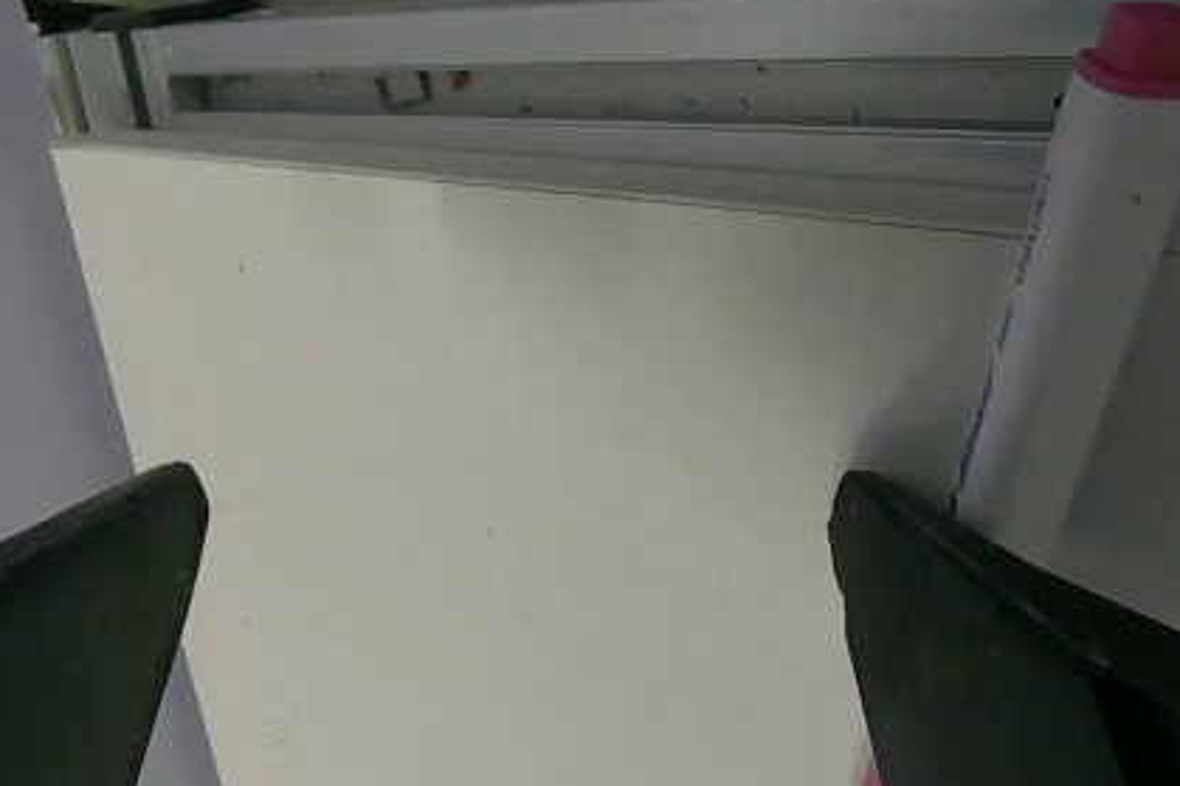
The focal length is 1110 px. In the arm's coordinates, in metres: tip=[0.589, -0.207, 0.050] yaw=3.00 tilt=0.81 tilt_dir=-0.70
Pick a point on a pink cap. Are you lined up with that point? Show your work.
Pink cap: pixel (1156, 46)
Spot straight below the gripper: (617, 432)
Error right in the image ≈ 0.060 m
Error up in the image ≈ 0.065 m
Image right, in the arm's axes = (cos(yaw), sin(yaw)) = (cos(3.00), sin(3.00)) = (-0.990, 0.141)
Image up, in the arm's axes = (-sin(yaw), cos(yaw)) = (-0.141, -0.990)
Move = error right × image right + error up × image up = 0.060 × (-0.990, 0.141) + 0.065 × (-0.141, -0.990) = (-0.069, -0.056) m
New position = tip + move = (0.589, -0.207) + (-0.069, -0.056) = (0.520, -0.263) m
Length of the move = √((-0.069)² + (-0.056)²) = 0.089 m
Lined up (within 0.02 m)? 0.089 ≥ 0.02, so no
